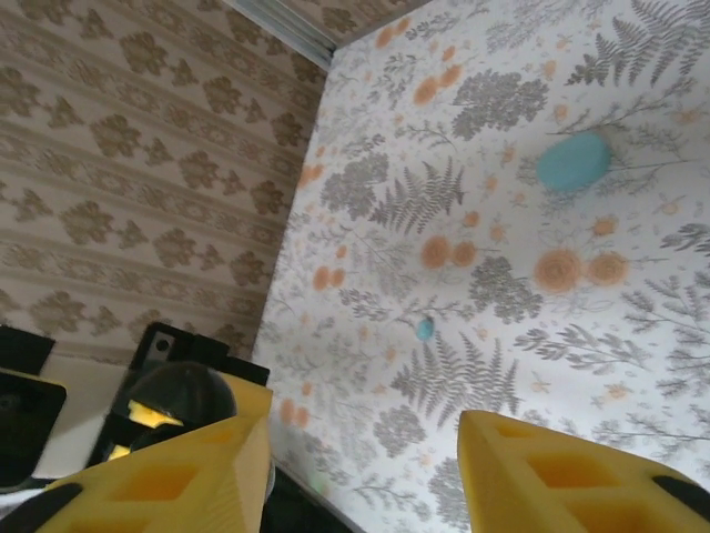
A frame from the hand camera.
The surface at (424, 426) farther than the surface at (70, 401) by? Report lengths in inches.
10.2 inches
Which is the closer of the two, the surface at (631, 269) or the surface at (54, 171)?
the surface at (631, 269)
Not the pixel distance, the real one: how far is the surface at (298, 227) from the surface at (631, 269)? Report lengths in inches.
20.6 inches
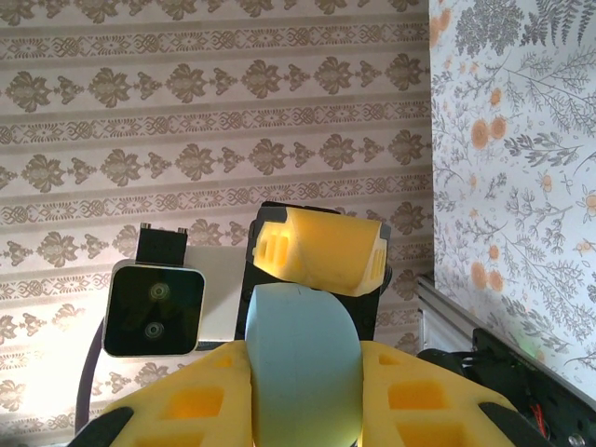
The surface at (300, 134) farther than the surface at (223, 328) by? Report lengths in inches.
19.7 inches
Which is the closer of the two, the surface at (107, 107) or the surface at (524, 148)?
the surface at (524, 148)
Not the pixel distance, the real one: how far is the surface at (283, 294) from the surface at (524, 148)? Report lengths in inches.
16.9 inches
